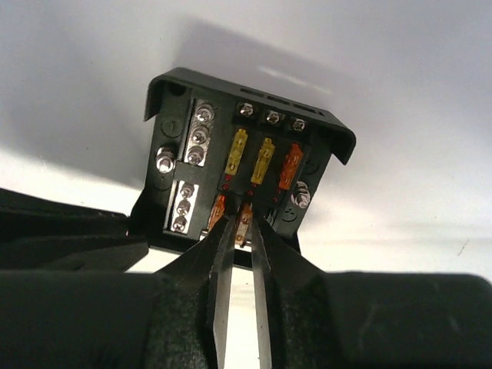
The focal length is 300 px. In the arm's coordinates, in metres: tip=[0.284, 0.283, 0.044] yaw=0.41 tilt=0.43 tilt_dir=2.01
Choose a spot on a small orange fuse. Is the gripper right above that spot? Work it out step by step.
Small orange fuse: at (244, 219)
Spot straight below the gripper: (236, 223)
Offset right in the image: about 0.003 m
Offset up in the image: about 0.005 m
Image right, in the arm's axes = (cos(yaw), sin(yaw)) = (cos(0.41), sin(0.41)) = (0.917, 0.399)
Image up, in the arm's axes = (-sin(yaw), cos(yaw)) = (-0.399, 0.917)
Move = offset right * image right + offset up * image up = 0.003 * (0.917, 0.399) + 0.005 * (-0.399, 0.917) = (0.001, 0.006) m
New position = tip + move = (0.284, 0.283) + (0.001, 0.006) = (0.285, 0.289) m
Distance to move = sqrt(0.001^2 + 0.006^2) = 0.006 m
Lined up (within 0.02 m)? 0.006 < 0.02, so yes
